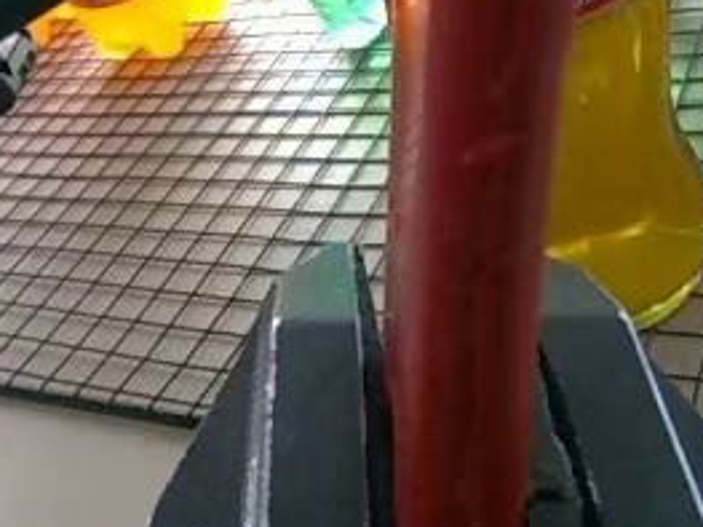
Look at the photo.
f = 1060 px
What's the spatial distance between pixel (348, 292) and pixel (600, 322)? (Unit: millimeters)
19
does pixel (97, 260) sit closer to the lens than pixel (693, 424) does
Answer yes or no.
No
which is deeper pixel (688, 325) or pixel (348, 292)
pixel (688, 325)
Is pixel (324, 161) nearer to the camera than pixel (600, 322), or the other way round?
pixel (600, 322)
For this image, determine the depth of pixel (359, 354). (Unit: millimeters)
74
